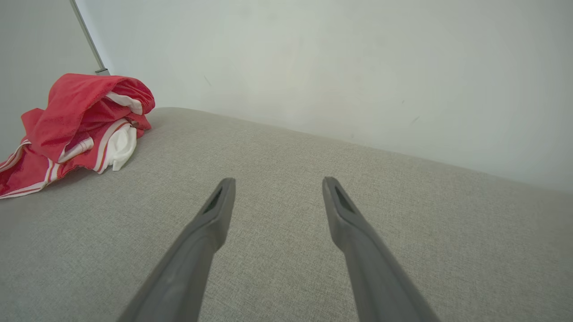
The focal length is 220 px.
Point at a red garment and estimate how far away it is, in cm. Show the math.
Position in the image: (98, 104)
Opposite edges: (43, 110), (100, 172)
Span in the image = √((100 − 43)² + (172 − 110)²) = 84 px
Actual span ≈ 11.1 cm
Distance from the camera = focal length × actual span ÷ span in the image = 220 × 11.1 ÷ 84 = 29.1 cm
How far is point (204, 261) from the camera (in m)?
0.07
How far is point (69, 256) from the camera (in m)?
0.22
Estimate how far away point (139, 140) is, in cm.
38.5
